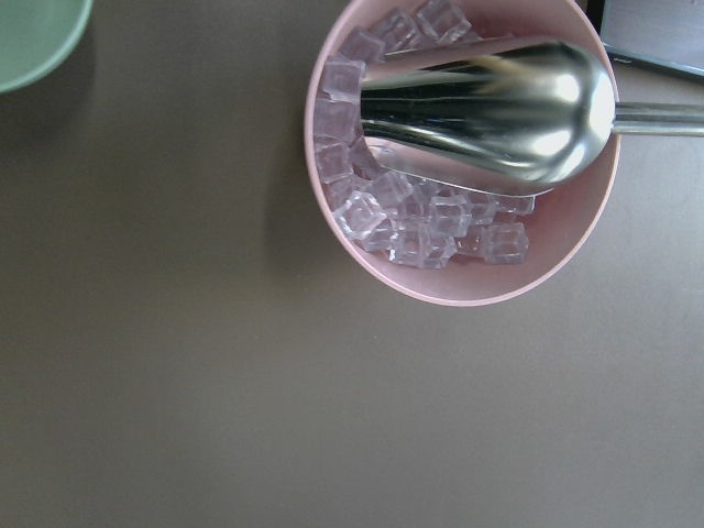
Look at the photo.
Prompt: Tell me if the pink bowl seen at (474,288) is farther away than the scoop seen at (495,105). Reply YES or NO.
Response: YES

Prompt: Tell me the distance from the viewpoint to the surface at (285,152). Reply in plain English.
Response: It's about 36.3 centimeters away.

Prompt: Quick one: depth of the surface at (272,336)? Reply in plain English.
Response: The depth is 37.4 centimeters.

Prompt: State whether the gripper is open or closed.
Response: Can't tell; no gripper is visible

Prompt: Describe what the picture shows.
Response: A shiny metal scoop rests in a round pink container of clear plastic-looking cubes on a grey-brown surface, with part of a green round object at the top left and a dark-edged object at the top right.

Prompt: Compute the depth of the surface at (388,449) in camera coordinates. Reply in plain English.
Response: The surface at (388,449) sits about 41.5 centimeters away.

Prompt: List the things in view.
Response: Pink container, metal scoop, clear cubes, part of a green round object, part of a dark-edged object, grey-brown surface

